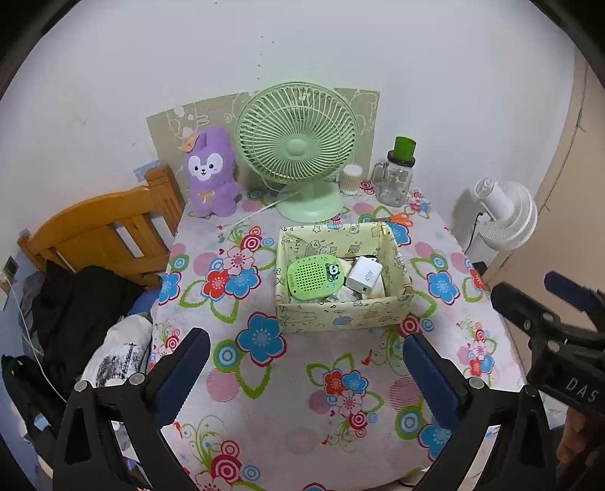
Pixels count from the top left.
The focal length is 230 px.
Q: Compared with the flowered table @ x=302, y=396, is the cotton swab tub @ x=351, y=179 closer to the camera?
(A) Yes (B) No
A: (B)
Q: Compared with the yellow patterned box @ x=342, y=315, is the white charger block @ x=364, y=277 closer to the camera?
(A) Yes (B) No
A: (B)
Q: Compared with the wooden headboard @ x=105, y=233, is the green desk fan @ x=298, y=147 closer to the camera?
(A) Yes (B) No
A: (A)
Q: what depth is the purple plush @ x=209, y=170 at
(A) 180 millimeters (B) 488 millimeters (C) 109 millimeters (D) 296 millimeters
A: (B)
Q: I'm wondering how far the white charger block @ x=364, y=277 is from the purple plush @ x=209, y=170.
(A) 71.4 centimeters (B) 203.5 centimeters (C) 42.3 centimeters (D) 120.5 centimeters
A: (C)
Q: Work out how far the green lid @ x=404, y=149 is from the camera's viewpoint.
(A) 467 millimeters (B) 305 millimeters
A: (A)
